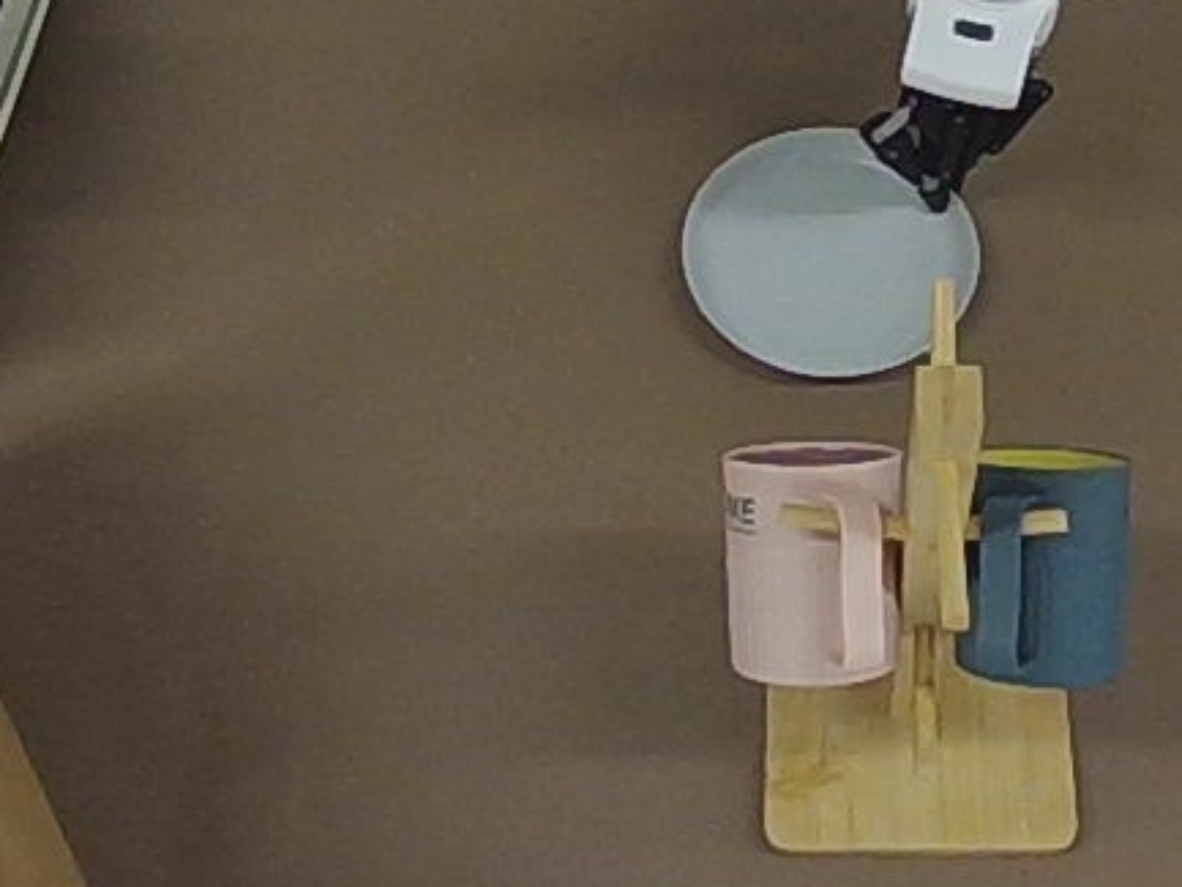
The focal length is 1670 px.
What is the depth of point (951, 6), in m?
0.896
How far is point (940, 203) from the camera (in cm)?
107.8
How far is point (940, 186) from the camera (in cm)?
106.2
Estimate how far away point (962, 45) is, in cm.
88.8
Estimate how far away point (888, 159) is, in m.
0.995
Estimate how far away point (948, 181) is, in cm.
107.1
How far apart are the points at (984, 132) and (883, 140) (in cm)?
7.1
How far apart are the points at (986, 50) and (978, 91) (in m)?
0.023
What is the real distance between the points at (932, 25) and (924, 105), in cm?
9.8
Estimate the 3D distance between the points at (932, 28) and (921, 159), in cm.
16.6
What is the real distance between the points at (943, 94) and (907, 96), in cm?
10.1
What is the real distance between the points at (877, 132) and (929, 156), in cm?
6.0
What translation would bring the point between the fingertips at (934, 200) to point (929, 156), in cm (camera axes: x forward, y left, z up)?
-4.5, 0.6, 2.7
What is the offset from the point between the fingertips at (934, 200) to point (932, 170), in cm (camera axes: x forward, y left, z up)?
-4.9, 0.5, 1.9
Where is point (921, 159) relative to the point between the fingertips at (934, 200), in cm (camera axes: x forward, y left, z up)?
-4.8, 1.1, 2.6
